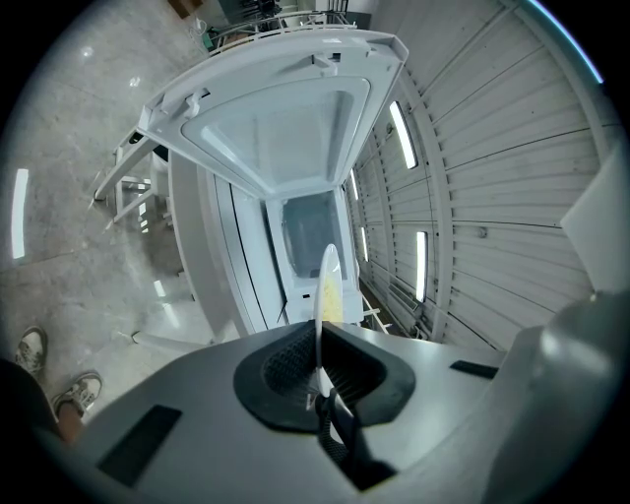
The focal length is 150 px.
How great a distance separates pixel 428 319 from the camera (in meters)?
2.303

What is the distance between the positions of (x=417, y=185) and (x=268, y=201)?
275.5cm

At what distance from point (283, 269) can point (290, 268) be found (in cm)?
2.8

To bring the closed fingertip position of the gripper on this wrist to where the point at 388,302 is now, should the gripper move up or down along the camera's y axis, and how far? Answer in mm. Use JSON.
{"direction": "down", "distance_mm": 1390}

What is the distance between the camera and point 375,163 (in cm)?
323.6

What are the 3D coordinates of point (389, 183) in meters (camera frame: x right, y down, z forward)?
(1.681, -1.510, 3.059)

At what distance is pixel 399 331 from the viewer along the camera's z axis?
9.051ft

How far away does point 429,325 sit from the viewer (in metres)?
2.259

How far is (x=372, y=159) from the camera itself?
331.6 cm

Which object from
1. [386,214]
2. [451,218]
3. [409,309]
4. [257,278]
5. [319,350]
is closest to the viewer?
[319,350]

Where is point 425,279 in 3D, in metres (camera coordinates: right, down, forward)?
(1.686, 0.463, 1.965)

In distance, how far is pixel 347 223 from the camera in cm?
39.8

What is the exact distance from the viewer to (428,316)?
2.303m

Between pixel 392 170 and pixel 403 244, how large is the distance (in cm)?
164.4

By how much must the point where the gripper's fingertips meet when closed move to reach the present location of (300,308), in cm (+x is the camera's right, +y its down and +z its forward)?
(-5.5, 12.6, 31.8)

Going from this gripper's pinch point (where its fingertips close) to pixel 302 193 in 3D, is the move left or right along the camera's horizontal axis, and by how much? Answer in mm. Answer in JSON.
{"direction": "left", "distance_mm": 45}

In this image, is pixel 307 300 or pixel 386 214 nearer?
pixel 307 300

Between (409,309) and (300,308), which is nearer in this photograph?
(300,308)

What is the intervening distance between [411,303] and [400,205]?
2.064 metres

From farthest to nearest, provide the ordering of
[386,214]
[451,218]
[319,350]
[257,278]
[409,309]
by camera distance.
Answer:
[386,214], [409,309], [451,218], [257,278], [319,350]

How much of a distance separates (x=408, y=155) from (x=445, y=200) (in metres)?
0.843

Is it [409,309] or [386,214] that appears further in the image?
[386,214]

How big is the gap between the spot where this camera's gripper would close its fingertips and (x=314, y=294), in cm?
33.7

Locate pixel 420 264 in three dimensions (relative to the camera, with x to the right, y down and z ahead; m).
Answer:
(1.614, 0.236, 2.014)

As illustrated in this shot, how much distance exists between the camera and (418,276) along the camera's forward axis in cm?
209.7

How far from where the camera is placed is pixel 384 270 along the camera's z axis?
3816 millimetres

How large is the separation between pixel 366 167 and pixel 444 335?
4.297 m
